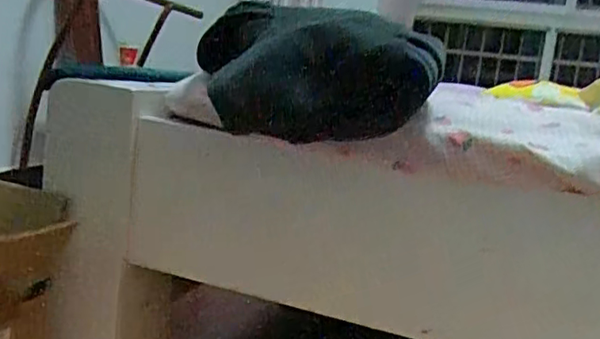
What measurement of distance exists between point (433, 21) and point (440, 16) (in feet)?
0.124

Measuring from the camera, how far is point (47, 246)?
2.068 feet

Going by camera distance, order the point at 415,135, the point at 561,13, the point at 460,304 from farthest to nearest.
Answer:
the point at 561,13
the point at 460,304
the point at 415,135

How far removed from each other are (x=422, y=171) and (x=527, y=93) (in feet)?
2.832

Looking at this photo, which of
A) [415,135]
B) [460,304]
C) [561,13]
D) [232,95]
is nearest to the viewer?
[415,135]

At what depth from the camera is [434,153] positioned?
1.755 feet

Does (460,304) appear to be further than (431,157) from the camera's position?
Yes

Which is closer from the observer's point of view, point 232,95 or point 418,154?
point 418,154

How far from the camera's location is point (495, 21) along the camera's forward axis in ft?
8.035

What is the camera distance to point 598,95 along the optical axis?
94.4 cm

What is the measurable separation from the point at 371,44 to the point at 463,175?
0.148 m

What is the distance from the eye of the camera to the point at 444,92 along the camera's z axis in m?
1.621

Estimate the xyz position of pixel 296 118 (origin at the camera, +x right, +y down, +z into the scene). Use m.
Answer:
(-0.003, -0.054, 0.620)

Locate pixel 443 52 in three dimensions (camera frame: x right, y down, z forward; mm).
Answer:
(604, -494, 2439)

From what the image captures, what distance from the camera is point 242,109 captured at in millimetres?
614

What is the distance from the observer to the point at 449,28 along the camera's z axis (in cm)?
235.9

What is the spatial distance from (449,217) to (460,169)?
0.078 meters

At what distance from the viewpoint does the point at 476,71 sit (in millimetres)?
2736

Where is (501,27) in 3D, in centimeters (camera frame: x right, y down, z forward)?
(87.2, -61.4, 250.3)

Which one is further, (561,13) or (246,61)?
(561,13)

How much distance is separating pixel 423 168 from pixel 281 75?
0.530 ft

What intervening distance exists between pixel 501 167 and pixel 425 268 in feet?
0.591

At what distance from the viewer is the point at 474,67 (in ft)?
8.842
